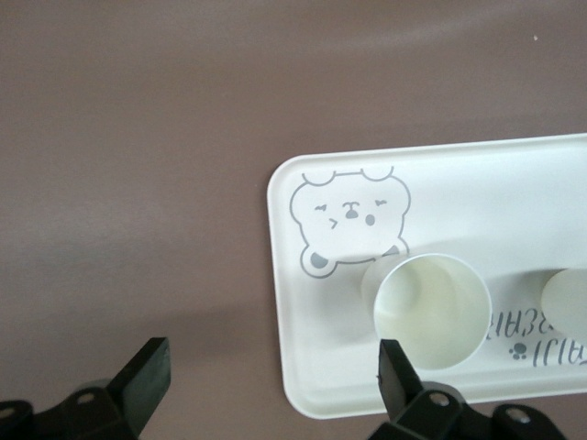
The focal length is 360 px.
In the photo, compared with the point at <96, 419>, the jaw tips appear higher.
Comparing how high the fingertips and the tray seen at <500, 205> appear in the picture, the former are lower.
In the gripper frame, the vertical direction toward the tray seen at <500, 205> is up.
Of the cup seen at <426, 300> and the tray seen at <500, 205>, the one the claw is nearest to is the cup.
